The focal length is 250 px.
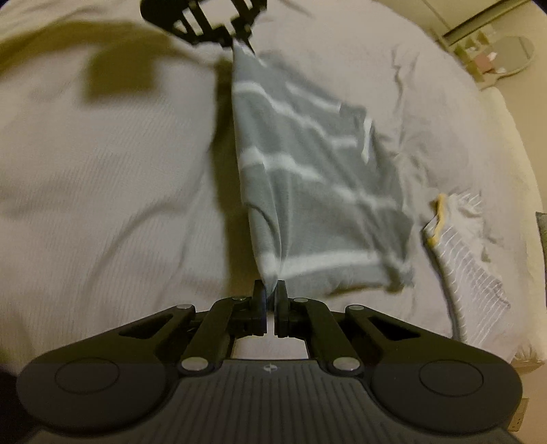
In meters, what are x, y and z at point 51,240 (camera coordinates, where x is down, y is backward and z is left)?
(0.004, -0.122, 0.144)

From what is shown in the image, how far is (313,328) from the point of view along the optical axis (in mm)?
76

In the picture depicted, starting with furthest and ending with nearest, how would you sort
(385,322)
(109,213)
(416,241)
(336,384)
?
(416,241) > (109,213) > (385,322) > (336,384)

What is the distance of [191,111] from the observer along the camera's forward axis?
0.20 m

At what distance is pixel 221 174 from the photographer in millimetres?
194

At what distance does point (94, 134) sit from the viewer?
0.15m

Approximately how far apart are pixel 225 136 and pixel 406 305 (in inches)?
10.63

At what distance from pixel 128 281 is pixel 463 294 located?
1.441ft

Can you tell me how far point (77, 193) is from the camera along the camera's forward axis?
0.447ft

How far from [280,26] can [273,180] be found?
0.32 m

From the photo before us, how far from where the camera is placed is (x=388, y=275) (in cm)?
24.4

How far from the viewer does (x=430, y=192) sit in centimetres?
36.7

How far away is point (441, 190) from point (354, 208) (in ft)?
0.90

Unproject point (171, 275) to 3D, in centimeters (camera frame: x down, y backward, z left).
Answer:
(2.7, -15.9, 6.6)

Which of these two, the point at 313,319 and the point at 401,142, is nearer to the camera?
the point at 313,319

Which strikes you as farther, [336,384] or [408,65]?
[408,65]

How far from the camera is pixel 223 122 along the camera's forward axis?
0.687 ft

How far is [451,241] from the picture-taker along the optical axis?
329 millimetres

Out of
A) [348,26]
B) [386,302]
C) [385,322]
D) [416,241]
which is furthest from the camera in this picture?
[348,26]

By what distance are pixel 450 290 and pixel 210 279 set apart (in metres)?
0.35

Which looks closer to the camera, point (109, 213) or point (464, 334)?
point (109, 213)

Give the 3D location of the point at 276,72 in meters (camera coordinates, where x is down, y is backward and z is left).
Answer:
(-0.196, -0.264, -0.007)

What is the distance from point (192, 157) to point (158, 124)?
4.1cm
